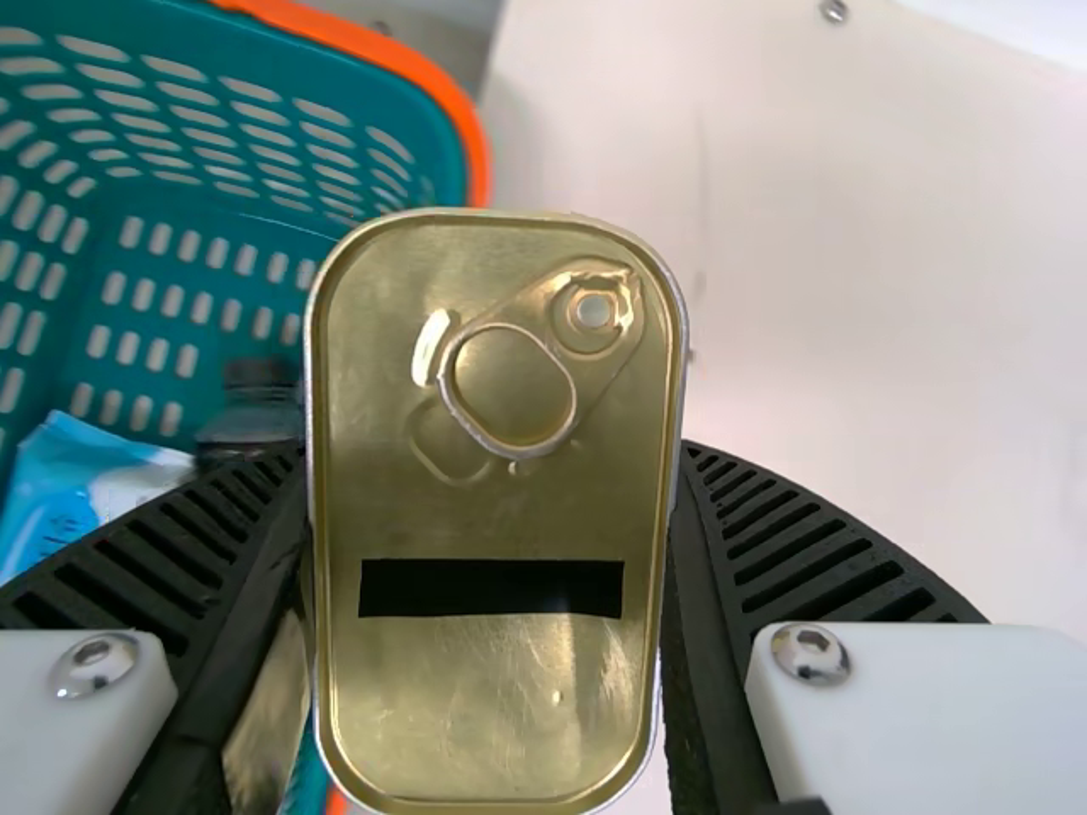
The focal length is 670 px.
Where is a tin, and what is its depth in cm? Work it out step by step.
Position in the image: (496, 355)
Endpoints: (311, 511), (668, 511)
Apparent span = 668 - 311 = 357 px
Actual span: about 5.5 cm
Distance = focal length * actual span / apparent span = 670 * 5.5 / 357 = 10.3 cm
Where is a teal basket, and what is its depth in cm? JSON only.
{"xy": [194, 148], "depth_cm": 36.2}
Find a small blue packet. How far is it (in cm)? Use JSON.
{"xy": [80, 476], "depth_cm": 36.0}
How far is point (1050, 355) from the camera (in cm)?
36.2
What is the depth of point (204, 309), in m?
0.420
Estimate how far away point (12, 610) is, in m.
0.075
